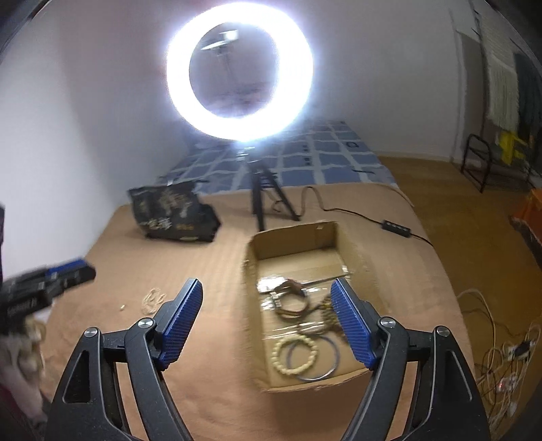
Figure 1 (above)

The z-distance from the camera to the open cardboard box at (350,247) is 320 millimetres.
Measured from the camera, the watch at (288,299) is 319 millimetres away.
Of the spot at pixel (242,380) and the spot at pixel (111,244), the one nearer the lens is the spot at pixel (242,380).
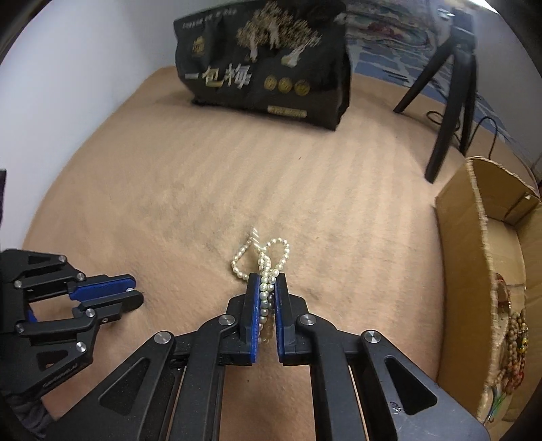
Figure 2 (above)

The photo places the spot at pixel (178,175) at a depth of 194 millimetres.
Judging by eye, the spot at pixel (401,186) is 160 millimetres from the camera.
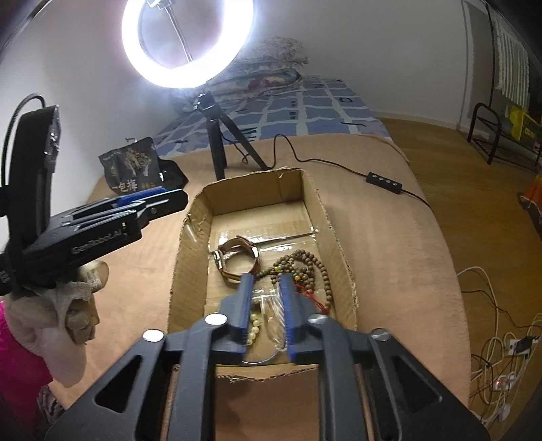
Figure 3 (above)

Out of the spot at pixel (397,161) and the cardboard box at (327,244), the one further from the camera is the spot at pixel (397,161).
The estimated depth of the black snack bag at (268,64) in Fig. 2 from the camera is 174 millimetres.
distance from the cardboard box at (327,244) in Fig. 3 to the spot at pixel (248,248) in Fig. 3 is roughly 102 millimetres
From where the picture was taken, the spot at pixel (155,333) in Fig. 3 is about 65 millimetres away.
